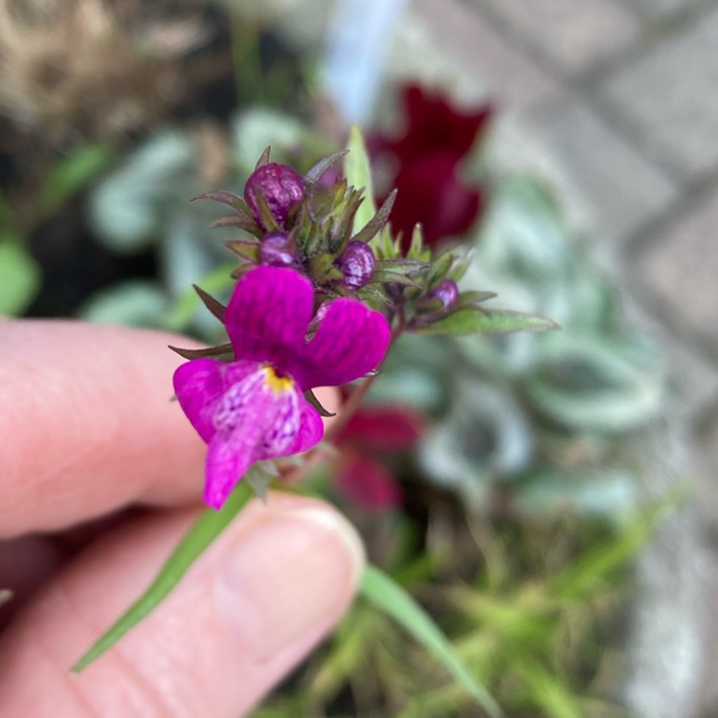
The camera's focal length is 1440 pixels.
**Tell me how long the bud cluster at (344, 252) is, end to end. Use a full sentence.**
In the real world, the longest dimension of the bud cluster at (344, 252) is about 0.024 meters.

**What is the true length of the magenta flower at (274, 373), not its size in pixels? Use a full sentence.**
The overall length of the magenta flower at (274, 373) works out to 0.018 meters.

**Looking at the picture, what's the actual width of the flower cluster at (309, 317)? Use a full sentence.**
The breadth of the flower cluster at (309, 317) is about 0.027 meters.

